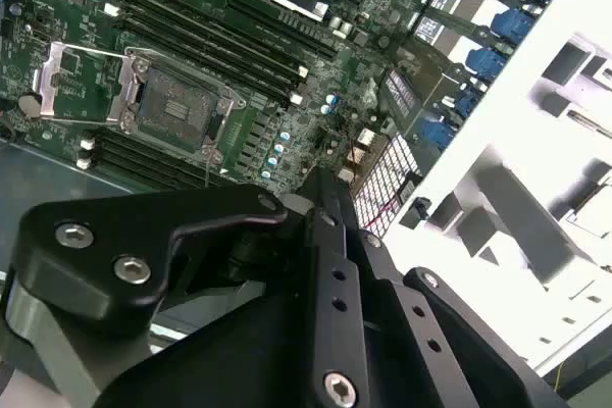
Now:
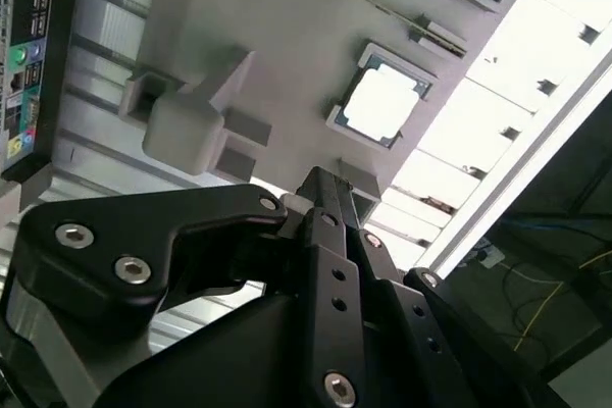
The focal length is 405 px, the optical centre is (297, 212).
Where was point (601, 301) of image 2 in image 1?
out of view
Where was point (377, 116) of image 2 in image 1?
[602, 217]
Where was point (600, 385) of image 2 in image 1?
out of view
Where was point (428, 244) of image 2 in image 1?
[600, 300]
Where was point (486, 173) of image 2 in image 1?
out of view
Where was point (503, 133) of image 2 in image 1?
out of view
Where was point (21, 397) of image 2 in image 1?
hidden
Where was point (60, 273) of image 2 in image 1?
on the gripper
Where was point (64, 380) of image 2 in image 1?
on the gripper
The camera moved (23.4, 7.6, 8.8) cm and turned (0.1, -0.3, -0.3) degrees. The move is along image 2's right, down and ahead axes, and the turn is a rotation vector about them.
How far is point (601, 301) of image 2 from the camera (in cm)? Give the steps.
In image 1: out of view, so can't triangulate
Depth ≈ 126.6 cm
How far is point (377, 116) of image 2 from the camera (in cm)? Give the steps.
In image 1: (602, 217)
Lens distortion: small
With the camera's turn undone = (602, 217) rotated by (-0.1, 0.3, 0.3) degrees = (605, 219)
Shift in x = 605 − 377 = 228 px
Pixels from centre = 605 − 297 = 308 px
Depth = (focal length × move right − pixels from centre × move ahead) ÷ shift = (405 × 23.4 − 308 × 8.8) ÷ 228 = (9477 − 2710.4) ÷ 228 = 6766.6 ÷ 228 = 29.7 cm
